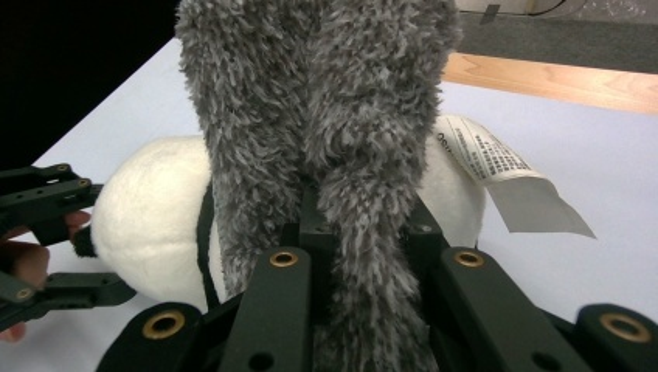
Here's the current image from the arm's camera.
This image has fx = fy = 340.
Operator: Give me the range from the camera to the spot at pixel (261, 227). Use cm. Answer in a sentence.
Robot: In camera coordinates, the spot at pixel (261, 227) has a depth of 9.6 cm.
Operator: Estimate how far from the lens the grey furry cloth at (326, 117) is. Use cm. Answer in a sentence.
Robot: The range from the camera to the grey furry cloth at (326, 117) is 8.2 cm.
Operator: Where along the depth axis is the spot at pixel (320, 44), counting from the camera, in cm? Answer in a sentence.
Robot: In this image, the depth of the spot at pixel (320, 44) is roughly 8.4 cm.
